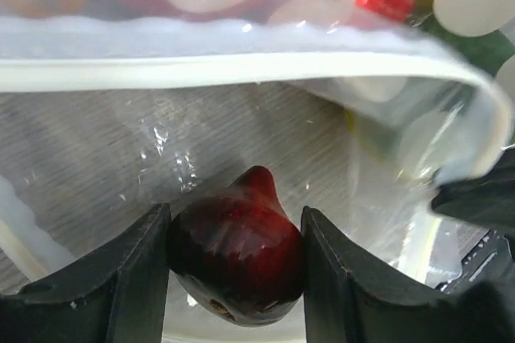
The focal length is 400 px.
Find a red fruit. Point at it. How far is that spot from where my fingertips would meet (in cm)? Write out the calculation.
Where the fingertips would meet: at (232, 216), depth: about 14.9 cm
Red fruit: at (234, 251), depth: about 11.8 cm
Ahead = object depth - fingertip depth = 11.8 - 14.9 = -3.1 cm
Right of the fingertips: about 0.1 cm
Down from the fingertips: about 0.7 cm
Distance = sqrt(ahead^2 + right^2 + down^2) = sqrt((-3.1)^2 + 0.1^2 + 0.7^2) = 3.2 cm
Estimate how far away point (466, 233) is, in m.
0.292
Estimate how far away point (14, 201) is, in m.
0.136
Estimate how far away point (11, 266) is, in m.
0.138
